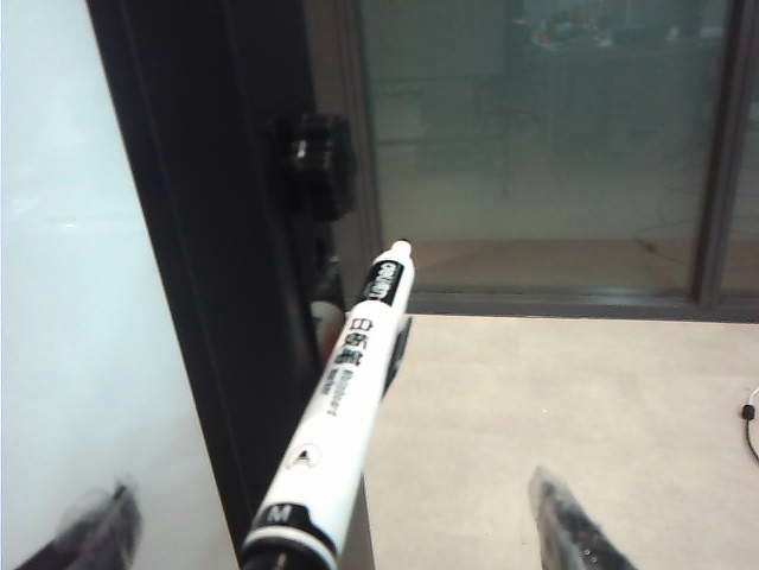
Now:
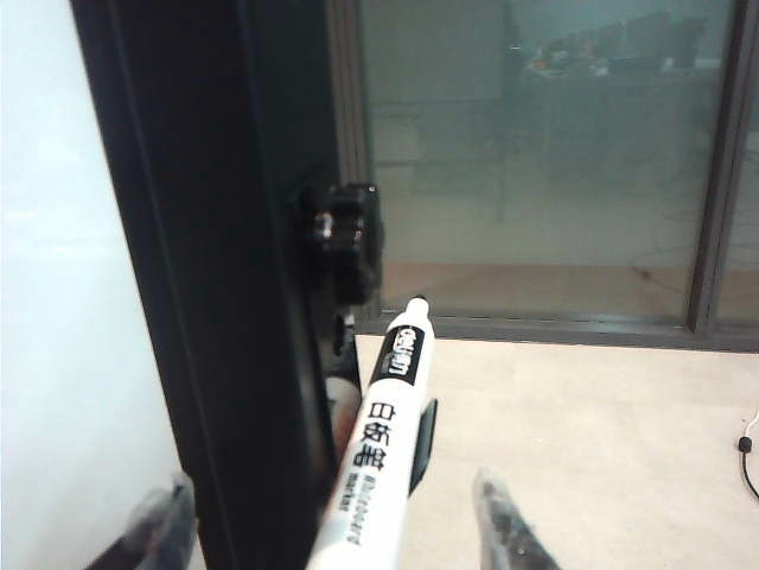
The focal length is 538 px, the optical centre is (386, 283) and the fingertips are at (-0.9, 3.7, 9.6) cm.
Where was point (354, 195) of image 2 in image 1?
[323, 121]
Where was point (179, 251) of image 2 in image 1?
[175, 173]
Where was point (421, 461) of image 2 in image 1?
[395, 363]
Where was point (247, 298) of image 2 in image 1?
[234, 214]
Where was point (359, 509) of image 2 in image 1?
[338, 392]
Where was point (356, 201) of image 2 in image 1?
[325, 125]
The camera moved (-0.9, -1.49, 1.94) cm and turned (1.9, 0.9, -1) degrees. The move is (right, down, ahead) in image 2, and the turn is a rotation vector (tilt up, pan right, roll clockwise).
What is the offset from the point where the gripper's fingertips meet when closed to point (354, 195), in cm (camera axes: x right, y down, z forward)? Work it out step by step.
Match in image 1: (323, 121)
Lens distortion: small
Corrected for the turn = (323, 121) rotated by (-1.9, -0.9, 1) degrees = (318, 139)
Shift in y = 139 - 195 = -56 px
Pixels from centre = 139 - 283 = -144 px
Depth = (focal length · move down - pixels from centre · move ahead) / shift = (538 · (-1.49) - (-144) · 1.94) / (-56) = (-801.62 - (-279.36)) / (-56) = -522.26 / (-56) = 9.3 cm
Right of the camera = (x - centre x) · depth / focal length = (354 - 386) · 9.3 / 538 = -0.6 cm
Down from the camera = (y - centre y) · depth / focal length = (195 - 283) · 9.3 / 538 = -1.5 cm
Offset = (right, down, depth) - fingertips = (-0.6, -1.5, 9.3) - (-0.9, 3.7, 9.6) = (0.3, -5.2, -0.3) cm
Between the fingers? no
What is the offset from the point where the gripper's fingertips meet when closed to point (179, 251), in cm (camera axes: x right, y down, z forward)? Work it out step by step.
Match in image 1: (175, 173)
Lens distortion: small
Corrected for the turn = (175, 173) rotated by (-1.9, -0.9, 1) degrees = (168, 187)
Shift in y = 187 - 251 = -64 px
Pixels from centre = 187 - 283 = -96 px
Depth = (focal length · move down - pixels from centre · move ahead) / shift = (538 · (-1.49) - (-96) · 1.94) / (-64) = (-801.62 - (-186.24)) / (-64) = -615.38 / (-64) = 9.6 cm
Right of the camera = (x - centre x) · depth / focal length = (179 - 386) · 9.6 / 538 = -3.7 cm
Down from the camera = (y - centre y) · depth / focal length = (251 - 283) · 9.6 / 538 = -0.6 cm
Offset = (right, down, depth) - fingertips = (-3.7, -0.6, 9.6) - (-0.9, 3.7, 9.6) = (-2.8, -4.3, 0.0) cm
Between the fingers? no
